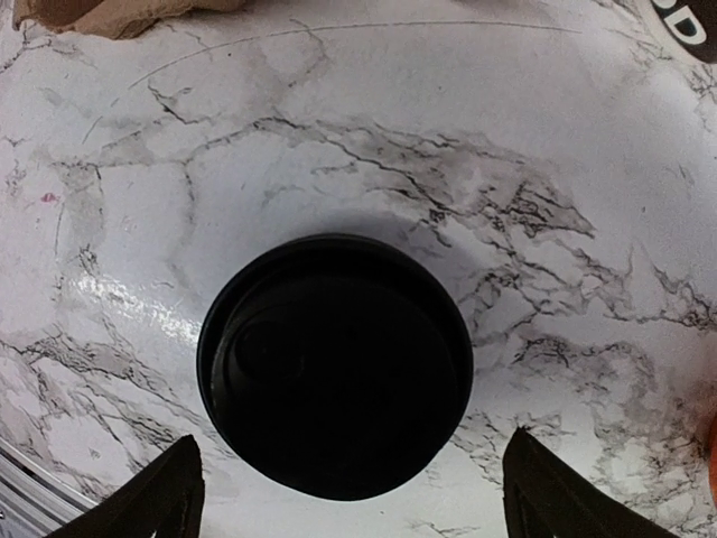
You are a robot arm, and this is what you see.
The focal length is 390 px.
The depth of point x=629, y=81 exceeds that of point x=540, y=521 by 0.051 meters.
The z-distance from the camera to point x=499, y=179 is 0.131 meters.
The segment joining point x=499, y=179 and point x=108, y=356 has a length of 0.170 meters.
Point x=517, y=91 appears at a camera distance of 0.127 meters.
